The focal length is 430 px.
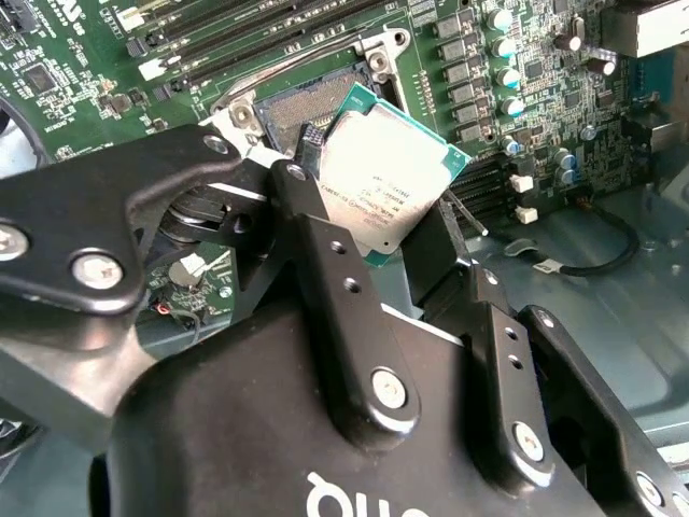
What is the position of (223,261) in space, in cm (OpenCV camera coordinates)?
(-7.4, 0.3, 26.5)

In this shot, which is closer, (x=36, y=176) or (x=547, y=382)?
(x=36, y=176)

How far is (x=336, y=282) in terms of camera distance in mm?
80

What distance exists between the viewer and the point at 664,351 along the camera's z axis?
0.536 ft

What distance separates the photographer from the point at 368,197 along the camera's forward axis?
0.150 meters

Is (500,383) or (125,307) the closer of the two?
(125,307)

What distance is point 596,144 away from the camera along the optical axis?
230mm

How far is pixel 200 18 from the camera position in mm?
189

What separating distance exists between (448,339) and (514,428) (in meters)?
0.027

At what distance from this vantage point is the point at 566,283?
21.0 centimetres

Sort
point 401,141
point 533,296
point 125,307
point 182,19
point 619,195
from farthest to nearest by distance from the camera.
point 619,195
point 533,296
point 182,19
point 401,141
point 125,307

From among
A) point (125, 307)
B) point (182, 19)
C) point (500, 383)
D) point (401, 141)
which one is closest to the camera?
point (125, 307)

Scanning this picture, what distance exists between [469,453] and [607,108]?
21.7 cm

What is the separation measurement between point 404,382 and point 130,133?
21.1cm

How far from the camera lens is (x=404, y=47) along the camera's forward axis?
200 millimetres

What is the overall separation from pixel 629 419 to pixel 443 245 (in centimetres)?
6.8

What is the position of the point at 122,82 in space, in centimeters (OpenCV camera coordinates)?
(-10.8, -8.5, 20.7)

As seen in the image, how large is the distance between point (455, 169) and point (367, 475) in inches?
4.37

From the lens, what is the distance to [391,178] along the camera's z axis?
146mm

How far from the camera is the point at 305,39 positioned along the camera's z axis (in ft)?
0.647

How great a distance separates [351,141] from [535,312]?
77 millimetres

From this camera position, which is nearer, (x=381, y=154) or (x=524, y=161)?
(x=381, y=154)

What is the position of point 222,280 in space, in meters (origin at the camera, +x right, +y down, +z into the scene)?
(-0.076, 0.015, 0.273)
